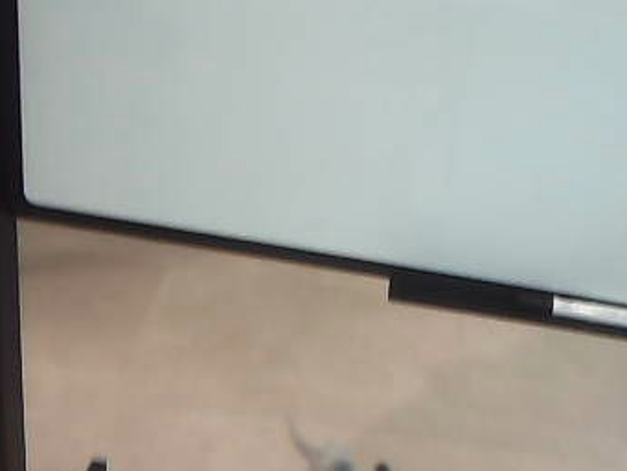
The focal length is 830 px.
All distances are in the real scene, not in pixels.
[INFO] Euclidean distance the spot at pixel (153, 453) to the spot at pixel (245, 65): 3.1 feet
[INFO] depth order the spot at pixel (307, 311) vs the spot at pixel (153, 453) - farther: the spot at pixel (307, 311)
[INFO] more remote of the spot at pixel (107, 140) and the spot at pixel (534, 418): the spot at pixel (534, 418)
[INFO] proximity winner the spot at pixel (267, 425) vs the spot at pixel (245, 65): the spot at pixel (245, 65)
